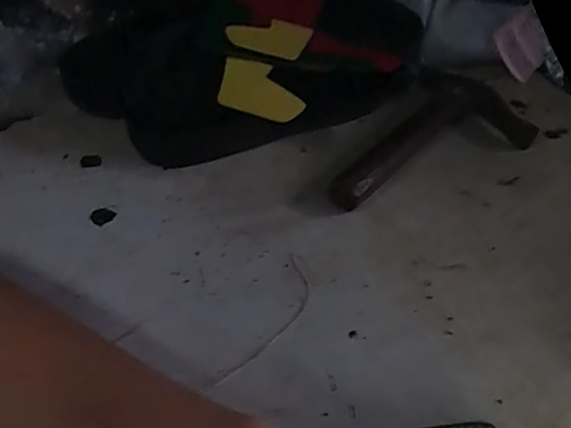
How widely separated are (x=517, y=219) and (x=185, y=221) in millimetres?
222

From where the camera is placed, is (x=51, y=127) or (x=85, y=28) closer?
(x=51, y=127)

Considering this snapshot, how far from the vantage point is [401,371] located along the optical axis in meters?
0.268

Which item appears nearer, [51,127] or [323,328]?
[323,328]

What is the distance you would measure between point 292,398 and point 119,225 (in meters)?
0.151

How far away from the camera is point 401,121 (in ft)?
1.286

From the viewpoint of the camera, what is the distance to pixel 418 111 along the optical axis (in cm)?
39.2

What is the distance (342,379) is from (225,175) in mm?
164

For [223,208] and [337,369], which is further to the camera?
[223,208]

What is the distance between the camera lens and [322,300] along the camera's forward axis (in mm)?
294

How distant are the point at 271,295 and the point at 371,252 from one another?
2.75 inches

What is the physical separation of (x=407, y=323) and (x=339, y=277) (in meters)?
0.046

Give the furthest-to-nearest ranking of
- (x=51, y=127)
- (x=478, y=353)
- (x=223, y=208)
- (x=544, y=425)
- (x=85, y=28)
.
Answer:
1. (x=85, y=28)
2. (x=51, y=127)
3. (x=223, y=208)
4. (x=478, y=353)
5. (x=544, y=425)

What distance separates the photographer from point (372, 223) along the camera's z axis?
0.337m

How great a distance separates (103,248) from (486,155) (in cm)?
28.6

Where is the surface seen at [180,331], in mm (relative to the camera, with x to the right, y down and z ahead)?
(-55, 62, 274)

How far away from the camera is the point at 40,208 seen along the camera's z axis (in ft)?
1.074

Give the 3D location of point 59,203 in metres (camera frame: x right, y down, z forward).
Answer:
(-0.144, -0.007, 0.332)

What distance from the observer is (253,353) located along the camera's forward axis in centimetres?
26.6

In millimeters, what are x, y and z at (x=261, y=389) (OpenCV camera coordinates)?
(-12, 84, 252)

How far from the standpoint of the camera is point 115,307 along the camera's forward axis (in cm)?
28.1

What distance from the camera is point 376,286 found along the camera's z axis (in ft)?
0.994

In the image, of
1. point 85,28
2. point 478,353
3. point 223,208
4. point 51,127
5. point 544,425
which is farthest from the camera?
point 85,28
